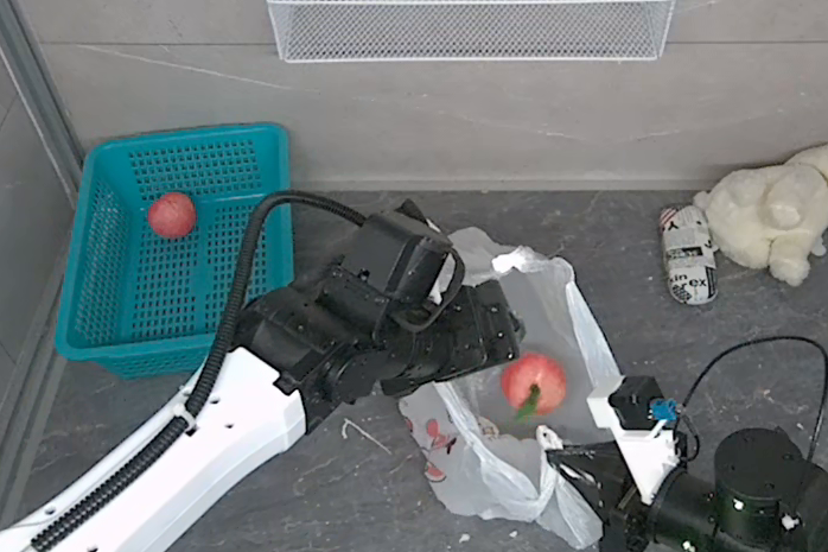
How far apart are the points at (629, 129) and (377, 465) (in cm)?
57.7
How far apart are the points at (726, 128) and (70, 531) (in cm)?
99.2
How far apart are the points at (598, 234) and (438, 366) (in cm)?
57.0
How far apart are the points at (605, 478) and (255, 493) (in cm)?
44.5
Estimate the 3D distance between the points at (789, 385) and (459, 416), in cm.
46.7
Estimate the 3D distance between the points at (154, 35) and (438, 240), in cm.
65.4
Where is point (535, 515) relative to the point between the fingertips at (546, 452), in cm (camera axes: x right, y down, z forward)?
-0.8, 5.6, 1.1
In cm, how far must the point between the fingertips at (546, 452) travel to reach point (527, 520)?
6.5
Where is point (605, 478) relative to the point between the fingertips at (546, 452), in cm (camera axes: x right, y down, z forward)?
3.8, 0.5, -6.7
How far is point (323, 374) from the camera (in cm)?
52.2
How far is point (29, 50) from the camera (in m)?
1.064
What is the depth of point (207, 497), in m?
0.491
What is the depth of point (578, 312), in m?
0.799
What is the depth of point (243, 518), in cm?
92.9
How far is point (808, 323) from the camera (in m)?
1.090
